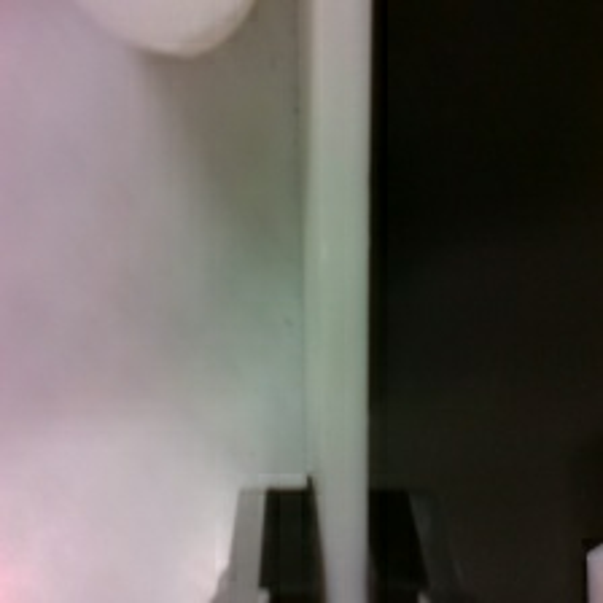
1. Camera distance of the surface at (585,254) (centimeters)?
about 10.3cm
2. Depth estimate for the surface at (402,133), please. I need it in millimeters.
about 92mm
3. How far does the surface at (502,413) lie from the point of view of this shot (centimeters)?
about 10.6cm
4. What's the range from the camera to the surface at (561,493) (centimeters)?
about 11.2cm
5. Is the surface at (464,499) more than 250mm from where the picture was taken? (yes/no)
no
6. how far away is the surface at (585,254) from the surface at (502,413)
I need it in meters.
about 0.029m
